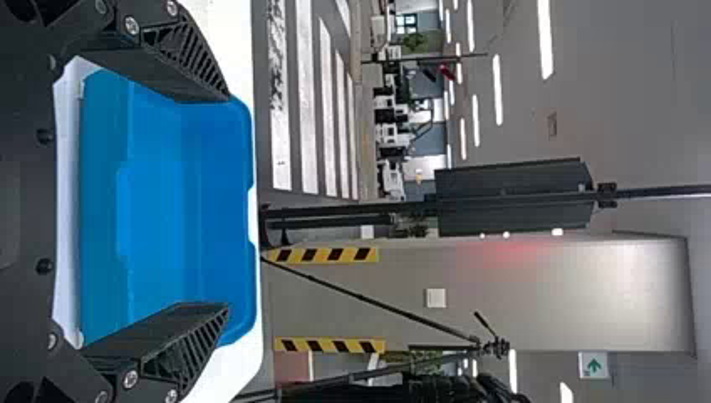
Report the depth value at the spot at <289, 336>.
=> roughly 2.598 meters
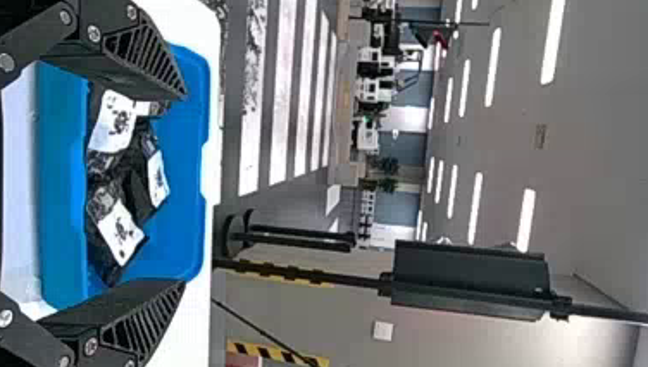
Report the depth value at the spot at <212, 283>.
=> roughly 2.582 meters
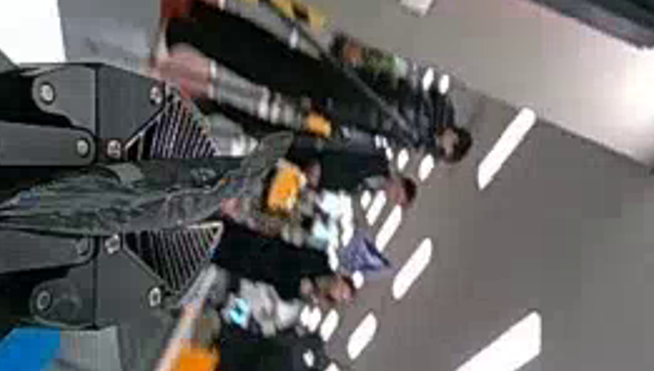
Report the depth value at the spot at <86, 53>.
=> roughly 2.403 meters
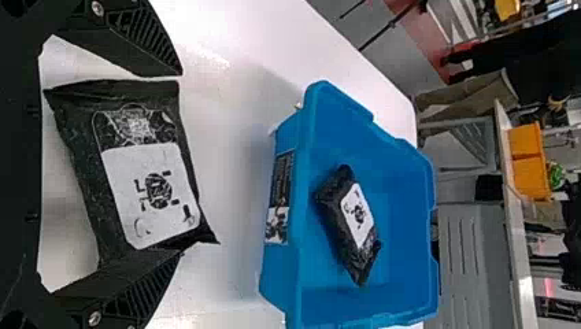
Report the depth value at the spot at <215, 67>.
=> roughly 0.292 meters
